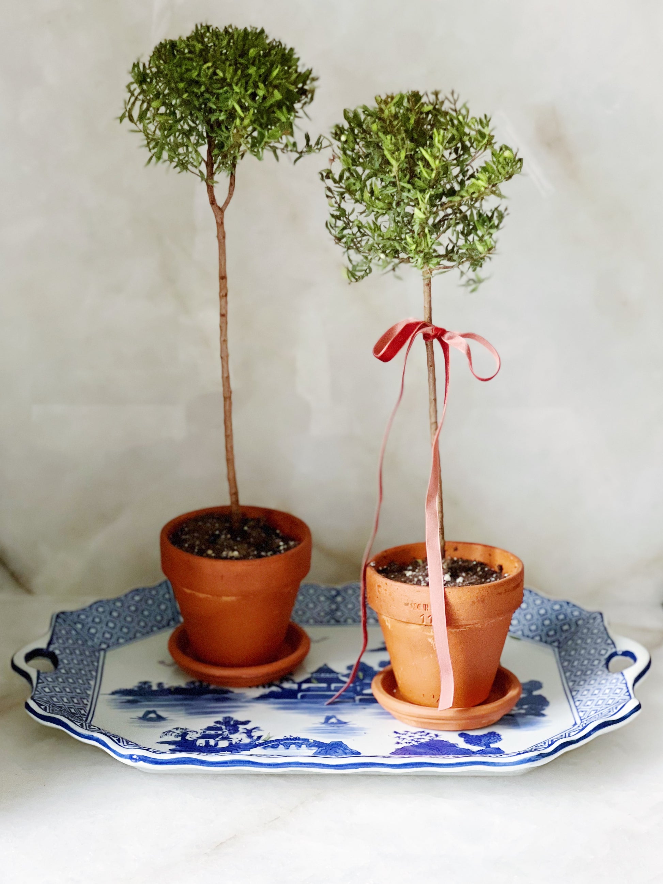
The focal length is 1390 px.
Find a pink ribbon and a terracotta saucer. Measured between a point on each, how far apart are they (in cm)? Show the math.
Pink ribbon: pixel (433, 521), depth: about 96.0 cm
Terracotta saucer: pixel (449, 717), depth: about 97.6 cm
Difference across the image: about 13.8 cm
Depth difference = 97.6 - 96.0 = 1.6 cm
Straight-line distance = sqrt(difference across the image^2 + depth difference^2) = sqrt(13.8^2 + 1.6^2) = 13.9 cm
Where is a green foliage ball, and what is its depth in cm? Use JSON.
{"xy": [416, 186], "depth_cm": 92.5}
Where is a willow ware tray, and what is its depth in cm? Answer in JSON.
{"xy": [296, 714], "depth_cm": 101.0}
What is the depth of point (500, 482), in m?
1.215
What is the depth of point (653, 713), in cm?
101.6
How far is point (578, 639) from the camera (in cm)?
110.9
